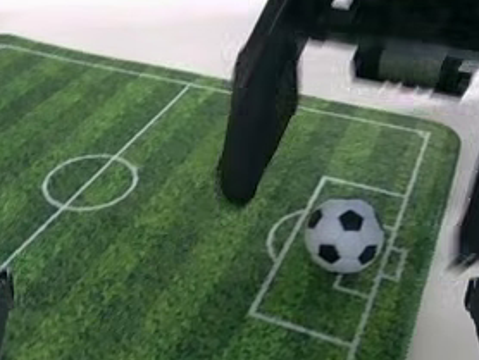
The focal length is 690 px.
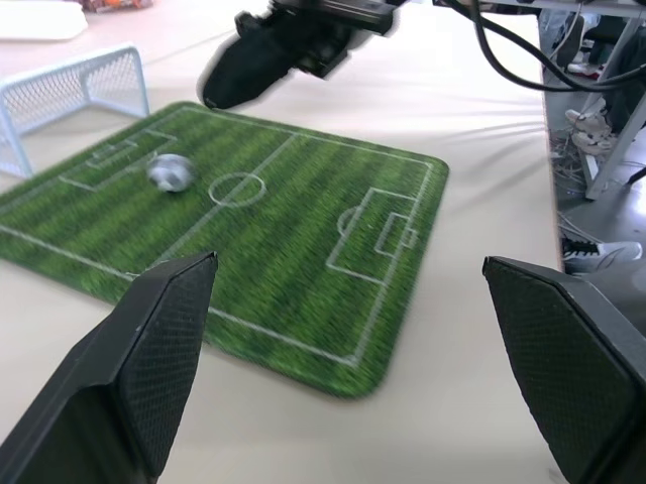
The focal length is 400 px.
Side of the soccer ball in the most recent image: left.
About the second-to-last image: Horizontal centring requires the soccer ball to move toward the left.
